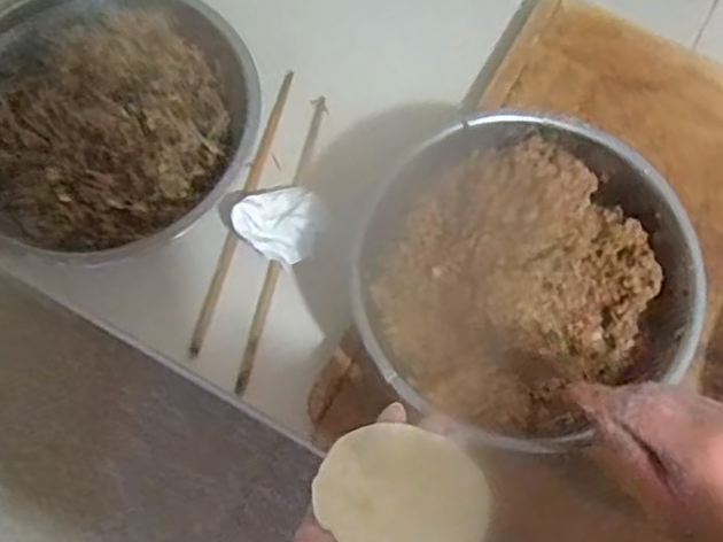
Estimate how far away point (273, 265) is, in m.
0.62
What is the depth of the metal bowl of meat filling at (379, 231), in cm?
54.0
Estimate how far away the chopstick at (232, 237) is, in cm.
62.4
